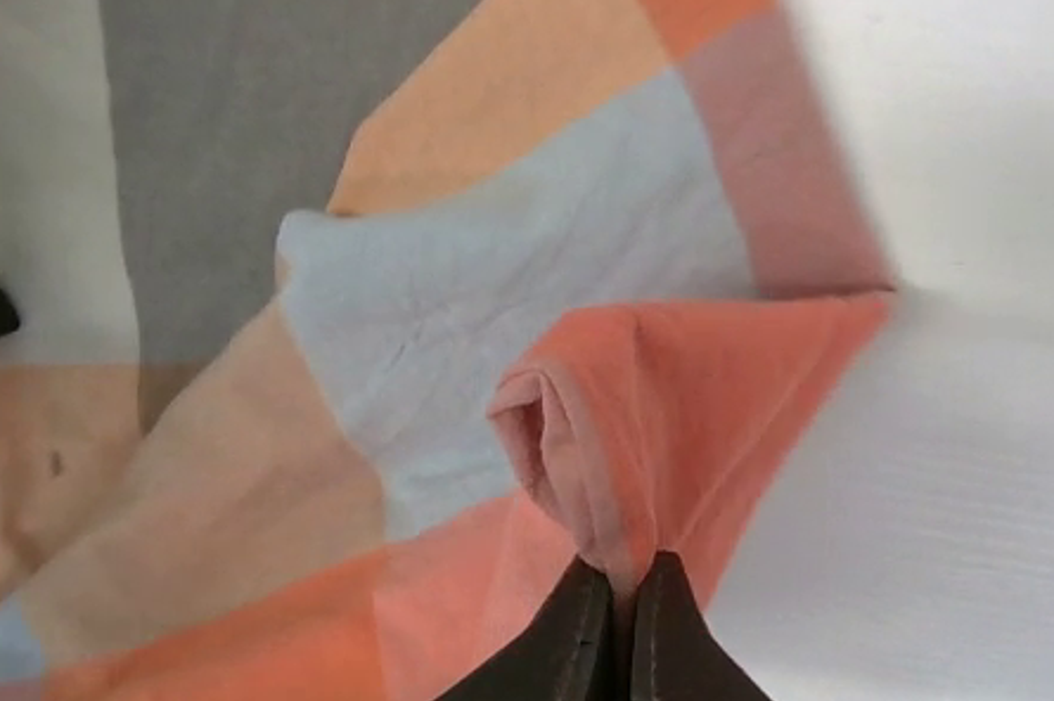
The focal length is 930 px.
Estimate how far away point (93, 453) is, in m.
0.262
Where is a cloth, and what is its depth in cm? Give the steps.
Pixel: (228, 496)
Opposite edges: (22, 310), (884, 310)
Span in the image = 884 − 22 = 862 px
Physical span ≈ 23.6 cm
Distance from the camera = focal length × physical span ÷ span in the image = 930 × 23.6 ÷ 862 = 25.5 cm
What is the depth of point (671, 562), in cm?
13.8
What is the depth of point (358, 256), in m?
0.241
